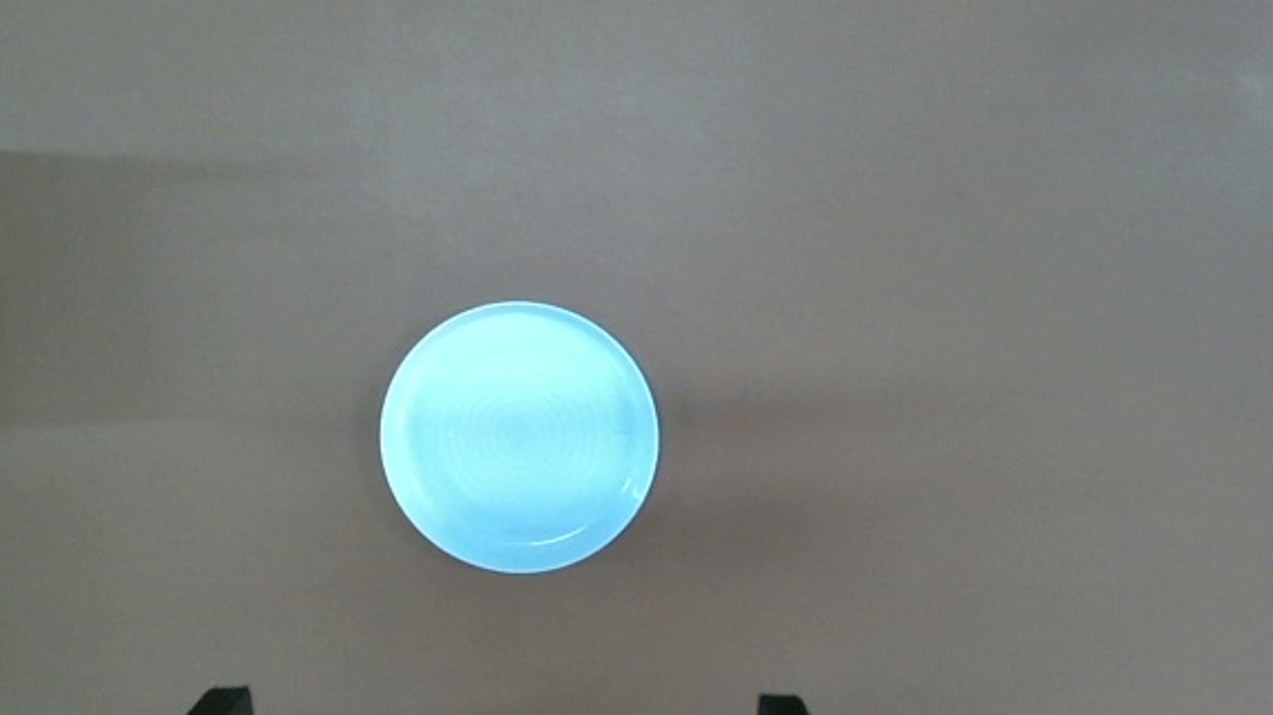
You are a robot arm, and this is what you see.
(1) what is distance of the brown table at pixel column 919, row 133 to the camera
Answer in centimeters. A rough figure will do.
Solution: 55 centimeters.
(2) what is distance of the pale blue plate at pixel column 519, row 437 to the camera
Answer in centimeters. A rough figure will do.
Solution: 59 centimeters.
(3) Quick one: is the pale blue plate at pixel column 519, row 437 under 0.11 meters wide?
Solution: No.
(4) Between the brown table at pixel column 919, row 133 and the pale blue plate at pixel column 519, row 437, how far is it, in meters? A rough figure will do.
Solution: 0.33 meters.
